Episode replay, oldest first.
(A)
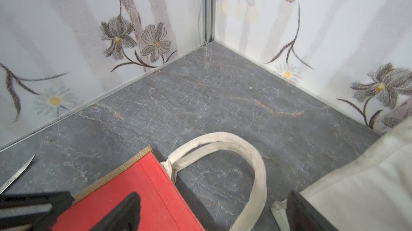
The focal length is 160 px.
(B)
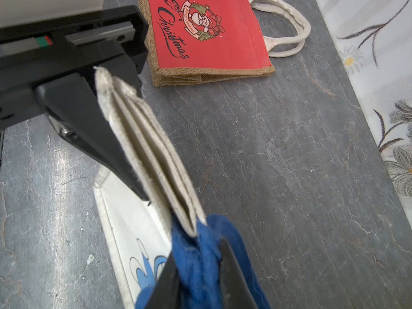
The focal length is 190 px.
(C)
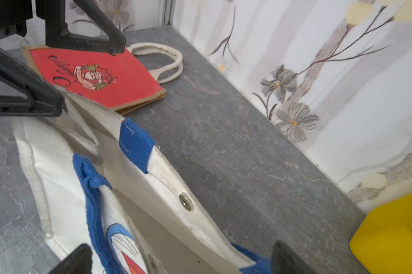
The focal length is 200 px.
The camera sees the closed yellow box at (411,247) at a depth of 12.2 inches.
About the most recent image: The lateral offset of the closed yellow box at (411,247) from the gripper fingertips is 14.2 inches to the right.
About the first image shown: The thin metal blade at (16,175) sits 15.3 inches from the gripper's fingertips.
